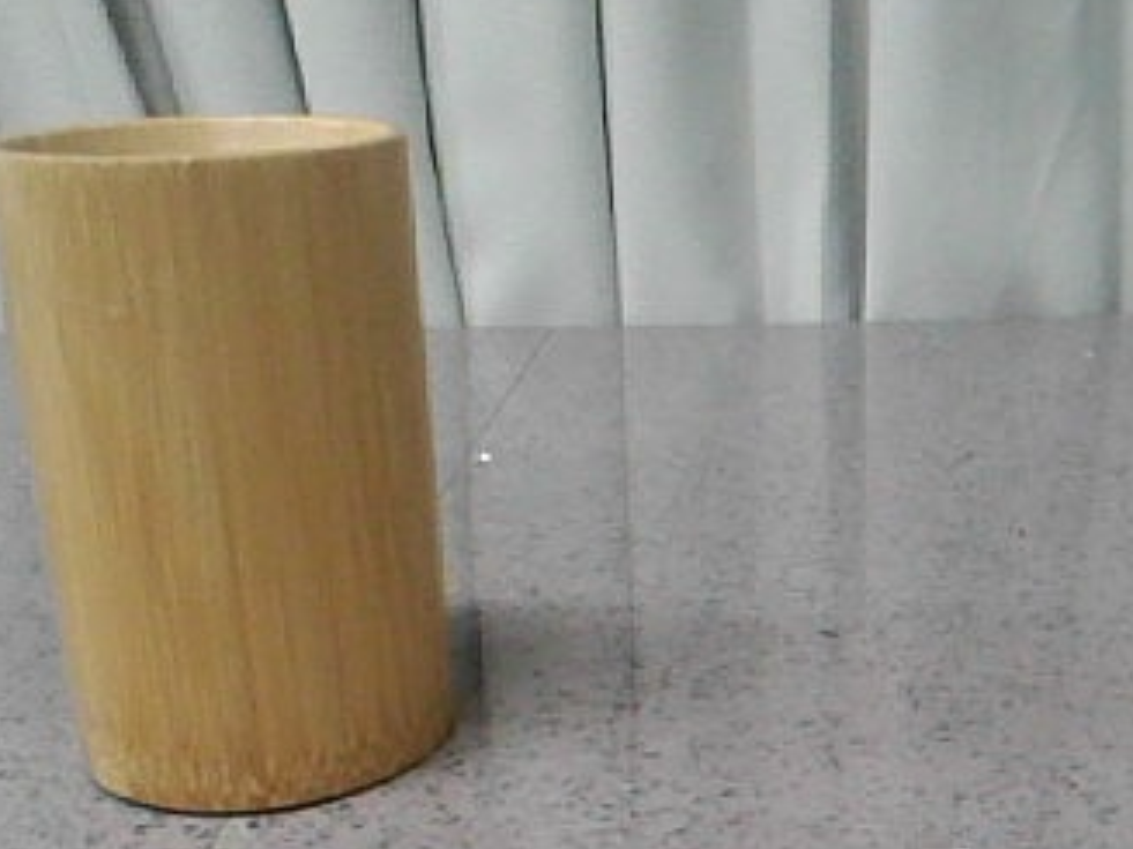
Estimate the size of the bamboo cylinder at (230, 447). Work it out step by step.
Physical size ≈ 14.8 cm
Opposite edges: (187, 120), (278, 804)
Size in the image = √((278 − 187)² + (804 − 120)²) = 690 px
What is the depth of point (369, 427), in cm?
33.6
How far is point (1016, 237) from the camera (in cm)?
73.7
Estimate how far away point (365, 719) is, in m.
0.353
